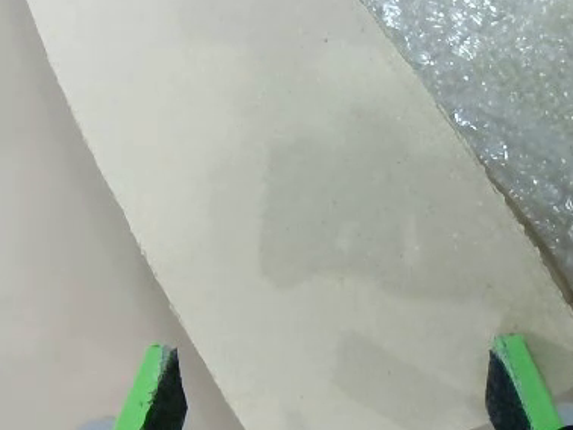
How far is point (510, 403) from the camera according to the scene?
115 mm

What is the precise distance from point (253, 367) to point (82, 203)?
12.7 centimetres

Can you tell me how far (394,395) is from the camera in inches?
6.05

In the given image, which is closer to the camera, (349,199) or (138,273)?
(349,199)

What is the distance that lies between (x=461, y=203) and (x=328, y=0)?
0.067 m

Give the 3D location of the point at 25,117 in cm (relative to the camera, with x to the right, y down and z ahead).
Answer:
(-13.8, -5.0, 26.3)

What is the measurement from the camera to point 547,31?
21.3 cm

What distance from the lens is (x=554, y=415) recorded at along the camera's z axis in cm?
10.0

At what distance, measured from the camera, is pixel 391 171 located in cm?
14.3

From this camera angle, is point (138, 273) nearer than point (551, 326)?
No

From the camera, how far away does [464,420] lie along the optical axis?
0.145 m

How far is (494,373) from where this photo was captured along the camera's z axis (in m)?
0.128

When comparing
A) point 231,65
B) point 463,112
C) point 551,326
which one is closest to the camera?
point 551,326

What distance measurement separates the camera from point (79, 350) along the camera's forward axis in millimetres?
245

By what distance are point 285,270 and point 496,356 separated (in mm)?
66

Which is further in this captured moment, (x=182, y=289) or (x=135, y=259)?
(x=135, y=259)

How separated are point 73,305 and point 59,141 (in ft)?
0.262

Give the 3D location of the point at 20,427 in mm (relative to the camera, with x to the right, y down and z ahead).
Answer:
(-140, 111, 250)

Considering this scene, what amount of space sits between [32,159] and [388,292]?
199 millimetres

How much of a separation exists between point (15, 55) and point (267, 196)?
0.198m

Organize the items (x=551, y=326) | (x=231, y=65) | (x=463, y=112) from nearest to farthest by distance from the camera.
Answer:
(x=551, y=326), (x=231, y=65), (x=463, y=112)

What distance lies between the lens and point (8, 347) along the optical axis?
25.5cm

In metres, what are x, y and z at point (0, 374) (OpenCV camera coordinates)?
(-0.151, 0.084, 0.255)
